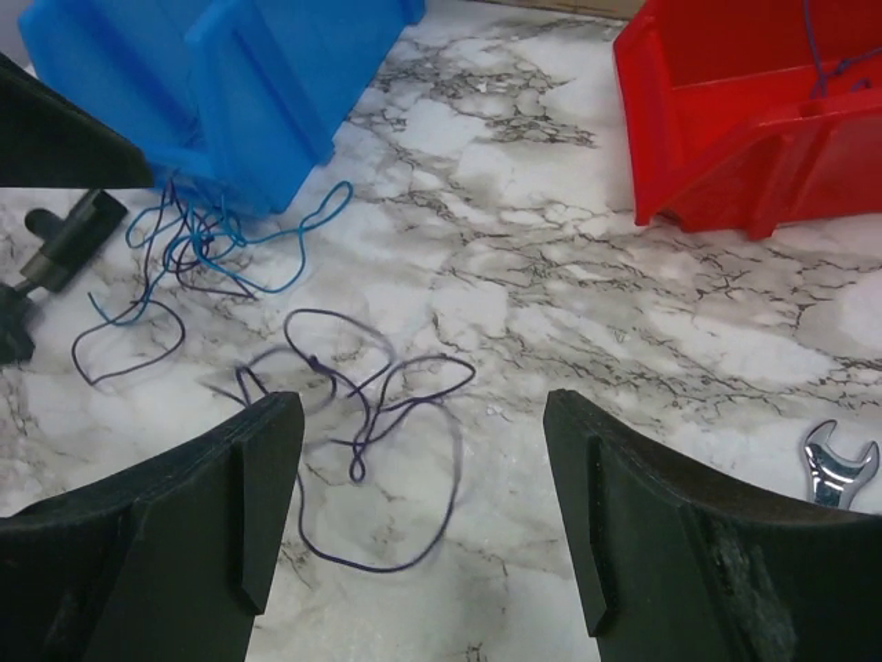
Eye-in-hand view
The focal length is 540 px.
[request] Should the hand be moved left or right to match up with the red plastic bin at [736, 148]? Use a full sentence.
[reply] Relative to the end effector, the red plastic bin at [736, 148] falls on the right.
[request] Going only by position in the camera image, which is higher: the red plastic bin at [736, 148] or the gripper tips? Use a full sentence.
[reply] The red plastic bin at [736, 148] is higher in the camera image.
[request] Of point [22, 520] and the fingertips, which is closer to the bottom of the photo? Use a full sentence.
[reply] Point [22, 520] is closer to the bottom edge than the fingertips.
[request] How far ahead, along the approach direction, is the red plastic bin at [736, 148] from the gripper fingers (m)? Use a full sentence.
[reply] The fingertips would draw even with the red plastic bin at [736, 148] after a forward move of 0.10 m.
